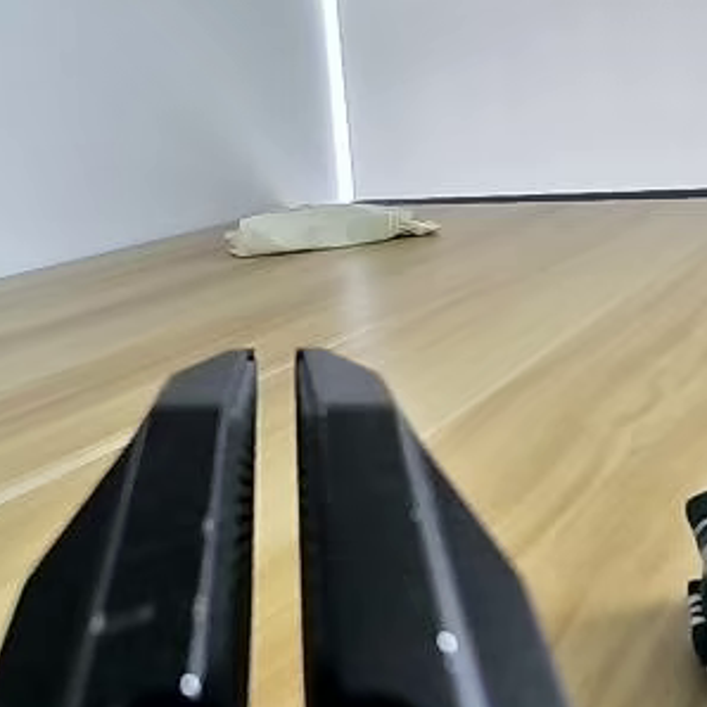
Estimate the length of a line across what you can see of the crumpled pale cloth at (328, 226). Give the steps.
Physical span ≈ 20.3 cm
Endpoints: (226, 238), (417, 217)
Span in pixels = sqrt((417 - 226)^2 + (238 - 217)^2) = 192 px
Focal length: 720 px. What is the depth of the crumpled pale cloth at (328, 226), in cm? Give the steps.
Depth = focal length * physical span / span in pixels = 720 * 20.3 / 192 = 76.1 cm
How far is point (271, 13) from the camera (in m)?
0.91
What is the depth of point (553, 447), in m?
0.29
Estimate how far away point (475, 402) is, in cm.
34.1
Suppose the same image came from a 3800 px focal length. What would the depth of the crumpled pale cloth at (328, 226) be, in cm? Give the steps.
Depth = focal length * physical span / span in pixels = 3800 * 20.3 / 192 = 401.8 cm
